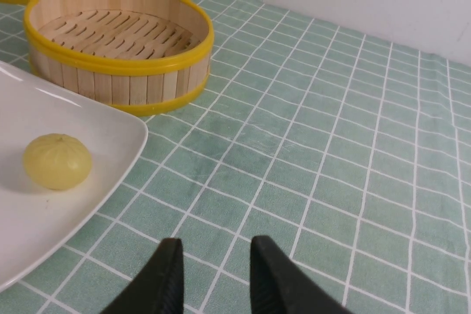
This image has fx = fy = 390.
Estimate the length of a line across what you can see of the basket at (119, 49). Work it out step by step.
Real size ≈ 20.5 cm
Edge pixels: (29, 58), (209, 58)
Size in pixels = 209 - 29 = 180 px
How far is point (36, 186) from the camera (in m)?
0.35
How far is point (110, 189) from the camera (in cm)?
33.4
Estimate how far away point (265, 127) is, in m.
0.47
